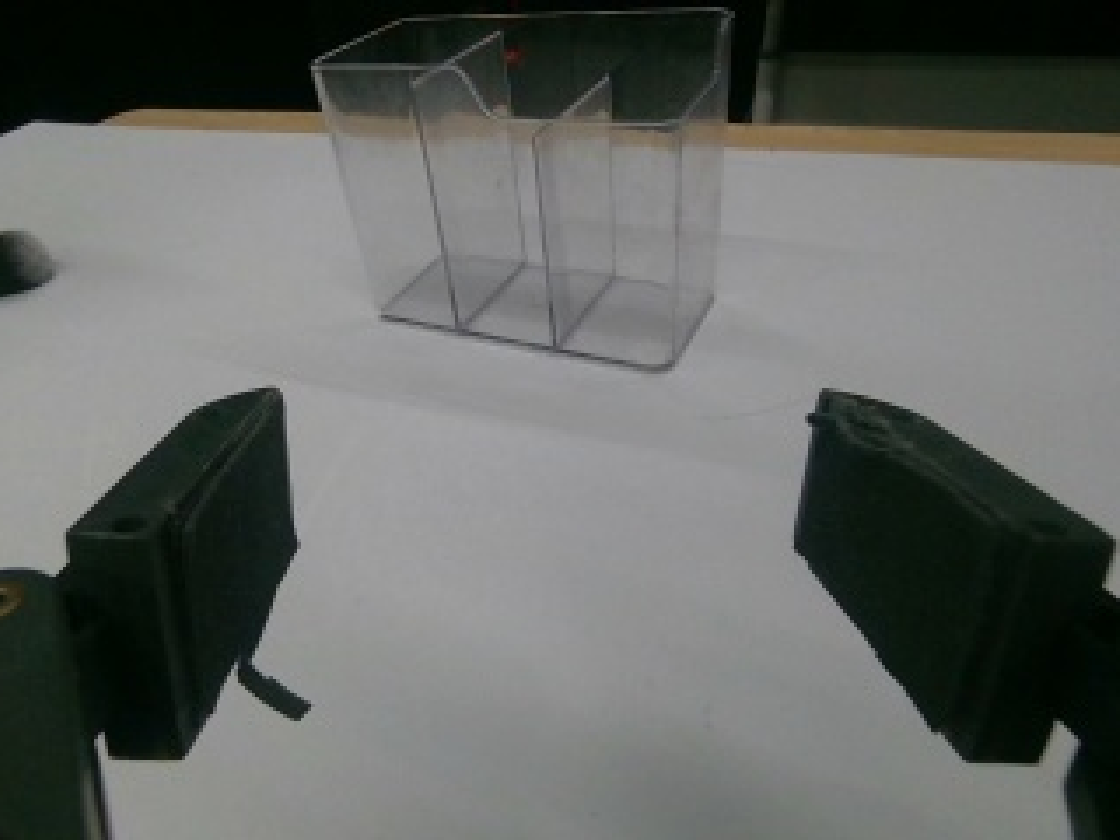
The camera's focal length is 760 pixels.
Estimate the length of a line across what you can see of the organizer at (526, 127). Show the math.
True size ≈ 13.1 cm
Edge pixels: (344, 187), (719, 187)
Size in pixels = 719 − 344 = 375 px
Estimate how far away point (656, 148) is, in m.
0.211
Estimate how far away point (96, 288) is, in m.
0.377
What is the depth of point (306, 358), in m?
0.301
